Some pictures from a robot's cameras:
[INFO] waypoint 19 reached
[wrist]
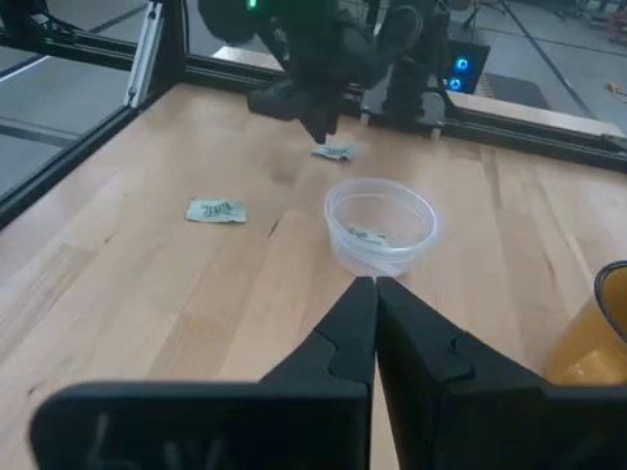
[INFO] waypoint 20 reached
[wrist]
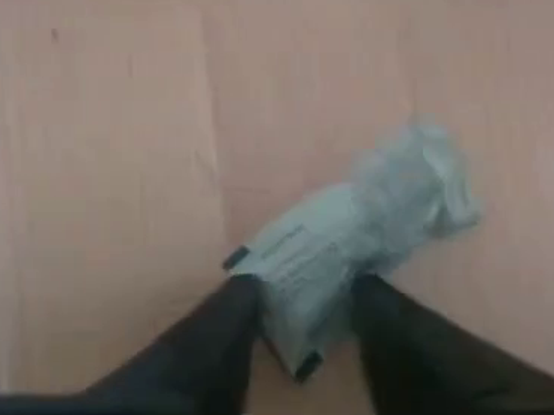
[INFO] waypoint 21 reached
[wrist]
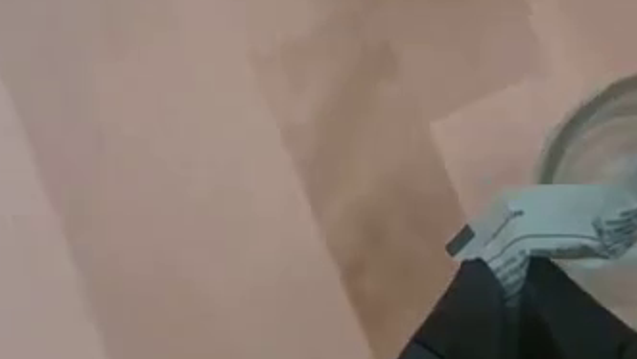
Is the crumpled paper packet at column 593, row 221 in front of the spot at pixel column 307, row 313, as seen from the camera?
Yep.

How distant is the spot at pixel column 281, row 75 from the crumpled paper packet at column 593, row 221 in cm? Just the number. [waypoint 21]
14.6

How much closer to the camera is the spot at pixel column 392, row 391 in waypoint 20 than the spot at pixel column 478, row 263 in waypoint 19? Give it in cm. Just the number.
34.3

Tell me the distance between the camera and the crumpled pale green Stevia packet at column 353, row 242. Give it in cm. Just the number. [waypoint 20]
8.9

